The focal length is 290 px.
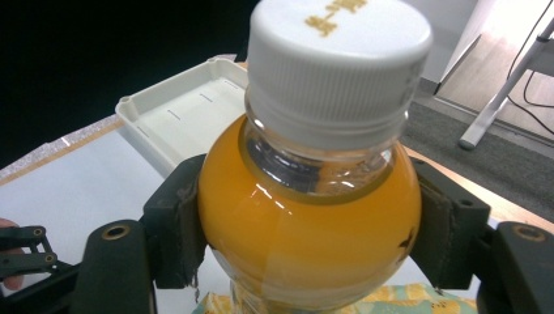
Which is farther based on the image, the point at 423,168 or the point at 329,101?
the point at 423,168

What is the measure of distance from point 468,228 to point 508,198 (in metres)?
1.37

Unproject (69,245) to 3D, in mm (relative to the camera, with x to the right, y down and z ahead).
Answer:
(-228, 98, 310)

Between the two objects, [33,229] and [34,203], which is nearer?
[33,229]

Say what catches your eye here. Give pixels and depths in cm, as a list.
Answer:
- bottle (307, 216): 6.5 cm

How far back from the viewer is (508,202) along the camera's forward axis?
37.1 centimetres

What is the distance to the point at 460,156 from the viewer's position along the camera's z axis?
49.90 inches

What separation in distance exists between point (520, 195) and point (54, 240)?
1.47 meters

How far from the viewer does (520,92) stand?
158.0 centimetres

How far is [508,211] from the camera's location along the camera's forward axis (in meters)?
0.36

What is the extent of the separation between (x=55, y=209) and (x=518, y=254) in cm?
42.4

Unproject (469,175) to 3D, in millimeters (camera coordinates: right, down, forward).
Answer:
(817, 82, 1193)

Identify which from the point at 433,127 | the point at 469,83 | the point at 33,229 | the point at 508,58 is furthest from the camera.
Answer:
the point at 508,58

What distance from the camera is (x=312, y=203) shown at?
65mm

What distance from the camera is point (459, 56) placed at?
1.65 metres

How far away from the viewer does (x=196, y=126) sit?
438 mm

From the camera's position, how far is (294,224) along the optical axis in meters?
0.06

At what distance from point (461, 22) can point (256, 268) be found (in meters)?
1.67
